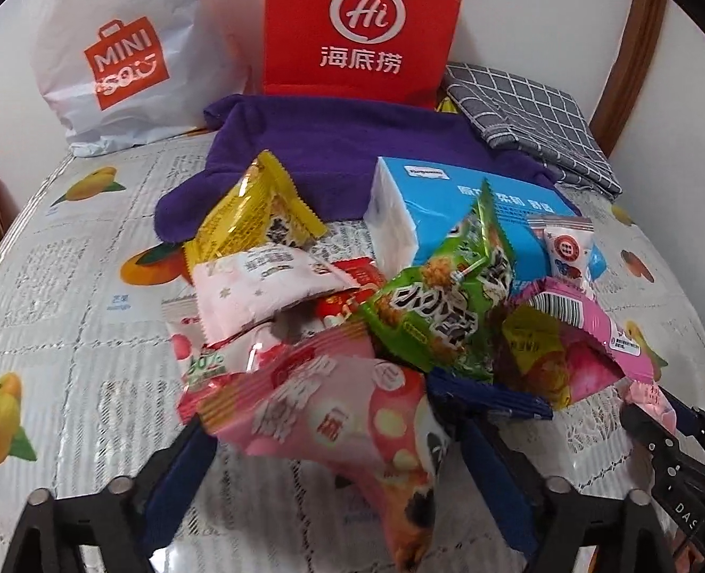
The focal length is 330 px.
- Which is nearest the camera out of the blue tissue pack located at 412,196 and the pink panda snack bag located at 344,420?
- The pink panda snack bag
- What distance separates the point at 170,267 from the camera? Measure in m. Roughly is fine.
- 0.19 metres
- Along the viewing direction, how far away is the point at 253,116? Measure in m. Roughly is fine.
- 0.31 metres
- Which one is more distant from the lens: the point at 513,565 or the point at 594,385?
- The point at 594,385
